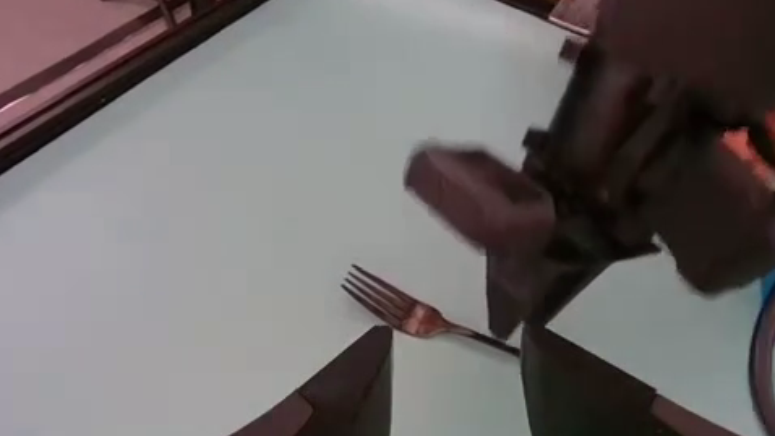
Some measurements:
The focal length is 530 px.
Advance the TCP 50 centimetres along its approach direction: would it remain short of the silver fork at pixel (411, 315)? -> No
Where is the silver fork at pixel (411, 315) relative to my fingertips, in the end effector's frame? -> Left 0.8 centimetres, down 9.6 centimetres, forward 20.7 centimetres
